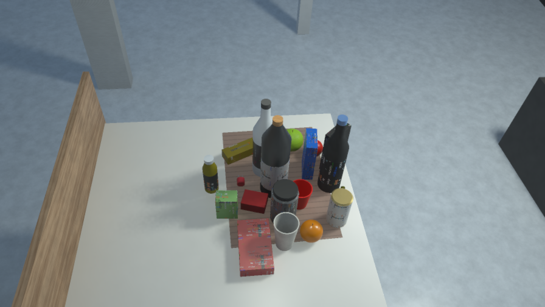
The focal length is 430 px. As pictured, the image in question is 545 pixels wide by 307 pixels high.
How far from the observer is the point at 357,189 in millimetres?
2329

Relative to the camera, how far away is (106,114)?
2.648m

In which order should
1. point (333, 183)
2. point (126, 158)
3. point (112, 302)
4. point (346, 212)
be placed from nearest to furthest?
1. point (112, 302)
2. point (346, 212)
3. point (333, 183)
4. point (126, 158)

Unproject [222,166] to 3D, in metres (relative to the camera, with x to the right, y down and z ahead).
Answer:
(-0.171, 0.045, 1.490)

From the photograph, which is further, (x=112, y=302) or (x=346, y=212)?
(x=346, y=212)

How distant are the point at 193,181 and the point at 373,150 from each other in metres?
1.392

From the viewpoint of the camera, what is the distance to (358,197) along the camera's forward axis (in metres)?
2.293

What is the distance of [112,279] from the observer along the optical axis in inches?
47.14

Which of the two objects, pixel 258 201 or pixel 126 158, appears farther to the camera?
pixel 126 158

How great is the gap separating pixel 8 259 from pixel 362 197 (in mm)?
1728

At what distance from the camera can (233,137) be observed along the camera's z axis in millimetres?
1585

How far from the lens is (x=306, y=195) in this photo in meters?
1.385

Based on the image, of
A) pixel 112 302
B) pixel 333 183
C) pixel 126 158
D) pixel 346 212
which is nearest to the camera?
pixel 112 302

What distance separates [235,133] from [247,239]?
47.9 cm

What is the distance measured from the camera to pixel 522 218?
2.242 meters

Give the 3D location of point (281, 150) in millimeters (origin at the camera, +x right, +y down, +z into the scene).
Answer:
(25, -10, 1240)

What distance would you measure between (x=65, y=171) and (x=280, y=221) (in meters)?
0.616

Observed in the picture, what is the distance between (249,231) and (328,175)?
1.007ft

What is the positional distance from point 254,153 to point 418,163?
1.398m

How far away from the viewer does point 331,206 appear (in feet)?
4.211

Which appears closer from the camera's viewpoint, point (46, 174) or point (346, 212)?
point (346, 212)

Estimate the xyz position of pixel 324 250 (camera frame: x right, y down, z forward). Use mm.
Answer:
(154, 288, 1285)

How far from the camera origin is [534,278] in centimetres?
201.6
